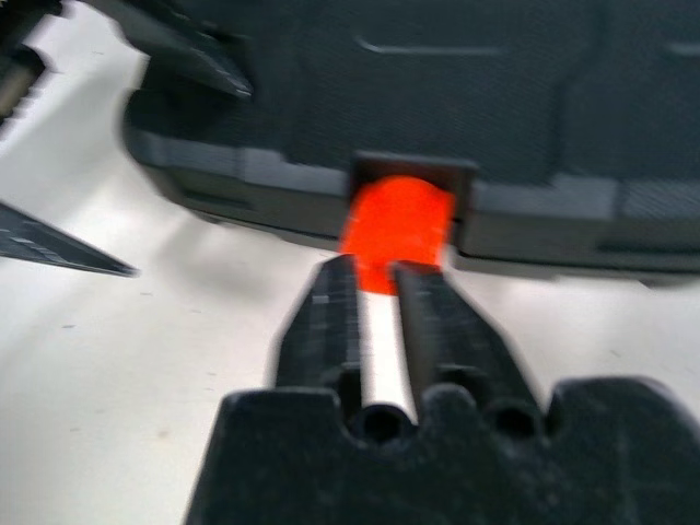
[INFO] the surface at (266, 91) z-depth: 0.153 m
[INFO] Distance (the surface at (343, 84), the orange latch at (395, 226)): 0.055 m
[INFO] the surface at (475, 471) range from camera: 0.051 m
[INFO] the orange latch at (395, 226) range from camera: 0.132 m
